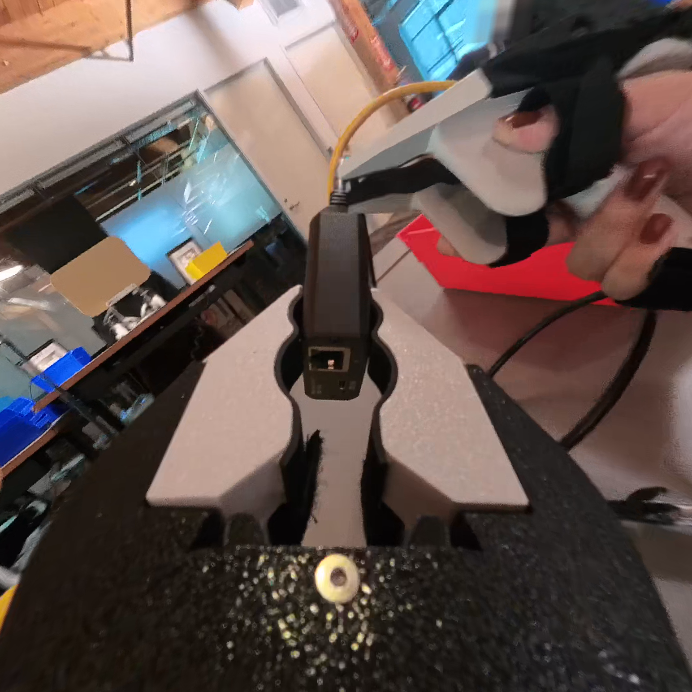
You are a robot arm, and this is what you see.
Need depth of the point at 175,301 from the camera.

1.68 meters

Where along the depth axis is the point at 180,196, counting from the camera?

3.72 meters

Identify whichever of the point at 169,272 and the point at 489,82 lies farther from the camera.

the point at 169,272

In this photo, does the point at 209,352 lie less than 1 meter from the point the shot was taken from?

nope

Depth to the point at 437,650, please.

0.05 meters

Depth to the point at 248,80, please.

3.95 meters

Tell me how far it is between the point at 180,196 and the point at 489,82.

4.30 meters

